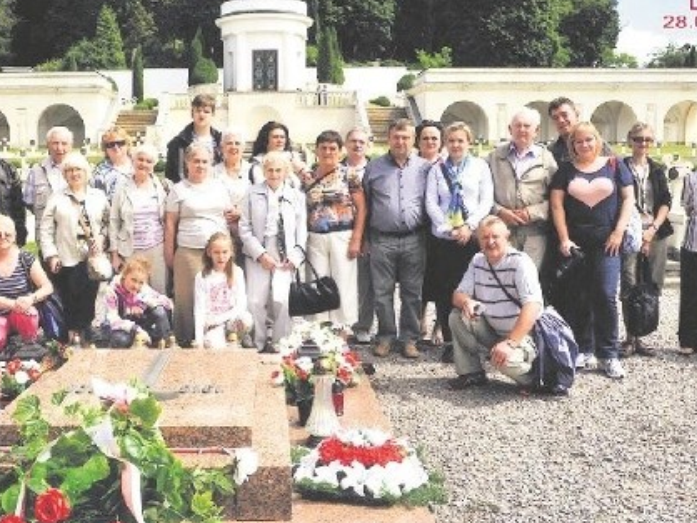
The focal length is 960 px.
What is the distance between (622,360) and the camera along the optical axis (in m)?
7.43

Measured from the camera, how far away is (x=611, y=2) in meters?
55.2

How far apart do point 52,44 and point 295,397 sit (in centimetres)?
4746

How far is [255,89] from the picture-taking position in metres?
36.7

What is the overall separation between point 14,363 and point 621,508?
10.8 ft

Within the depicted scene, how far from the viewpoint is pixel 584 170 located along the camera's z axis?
6.75 m

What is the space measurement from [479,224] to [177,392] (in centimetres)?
283

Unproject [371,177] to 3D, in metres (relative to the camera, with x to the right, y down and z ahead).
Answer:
(0.16, -0.62, 7.10)

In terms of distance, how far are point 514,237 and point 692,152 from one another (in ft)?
84.1

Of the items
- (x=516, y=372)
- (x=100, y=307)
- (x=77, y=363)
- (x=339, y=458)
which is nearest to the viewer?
(x=339, y=458)

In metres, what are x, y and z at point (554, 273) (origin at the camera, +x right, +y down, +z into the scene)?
(1.45, 0.08, 6.93)

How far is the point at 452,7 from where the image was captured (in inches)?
1962

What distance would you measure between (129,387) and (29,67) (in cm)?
4756

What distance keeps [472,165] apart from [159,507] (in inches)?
164

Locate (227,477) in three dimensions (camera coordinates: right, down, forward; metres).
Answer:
(-0.47, 0.83, 3.71)

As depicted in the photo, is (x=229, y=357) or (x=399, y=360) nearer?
(x=229, y=357)

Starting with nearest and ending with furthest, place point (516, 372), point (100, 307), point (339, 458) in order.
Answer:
point (339, 458) < point (516, 372) < point (100, 307)

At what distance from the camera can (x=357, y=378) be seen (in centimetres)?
600

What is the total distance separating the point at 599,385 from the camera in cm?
665

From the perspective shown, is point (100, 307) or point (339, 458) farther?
point (100, 307)

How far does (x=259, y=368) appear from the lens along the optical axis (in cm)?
543

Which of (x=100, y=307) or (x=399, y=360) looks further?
(x=100, y=307)

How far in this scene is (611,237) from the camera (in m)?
6.75
